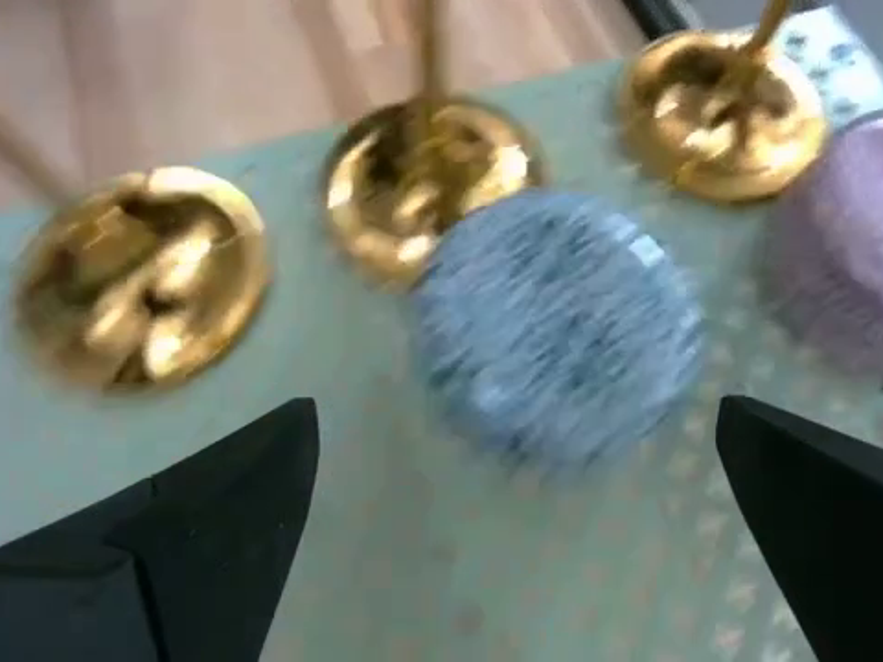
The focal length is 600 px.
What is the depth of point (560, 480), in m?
0.151
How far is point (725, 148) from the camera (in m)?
0.179
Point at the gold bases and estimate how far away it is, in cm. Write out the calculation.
Location: (149, 276)
Edge pixels: (30, 350), (258, 213)
Apparent span = sqrt((258 - 30)^2 + (350 - 213)^2) = 266 px
Actual span: about 6.8 cm
Distance = focal length * actual span / apparent span = 600 * 6.8 / 266 = 15.3 cm
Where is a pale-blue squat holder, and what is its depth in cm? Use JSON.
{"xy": [556, 341], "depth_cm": 12.3}
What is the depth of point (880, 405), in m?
0.159
